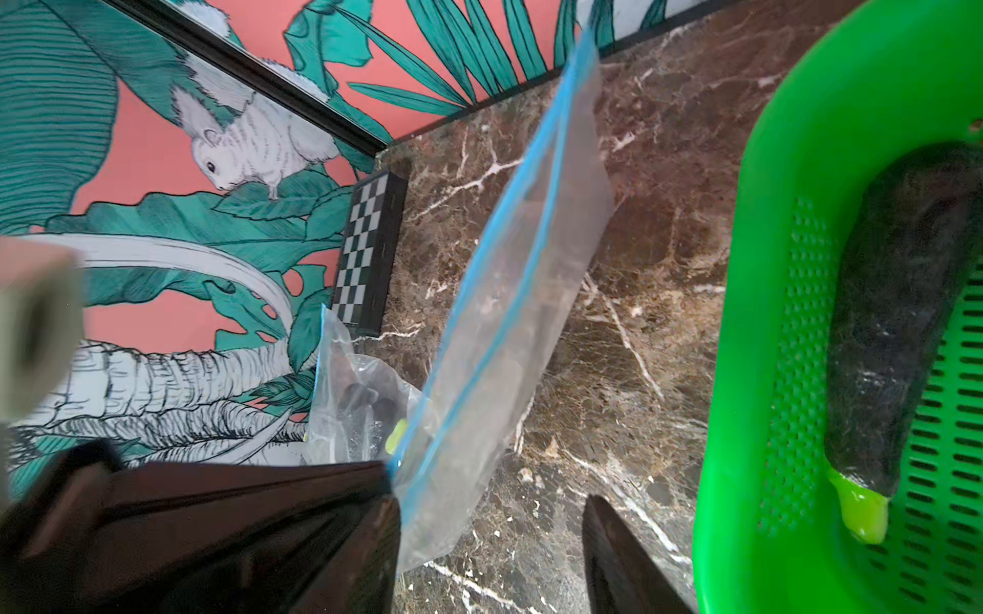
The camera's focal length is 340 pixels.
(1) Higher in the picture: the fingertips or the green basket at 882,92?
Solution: The green basket at 882,92
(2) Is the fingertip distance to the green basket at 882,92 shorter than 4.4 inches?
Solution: No
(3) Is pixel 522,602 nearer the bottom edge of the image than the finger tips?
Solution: Yes
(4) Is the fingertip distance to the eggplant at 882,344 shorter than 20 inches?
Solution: Yes
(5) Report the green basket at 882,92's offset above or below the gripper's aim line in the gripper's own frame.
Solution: 4.0 inches up
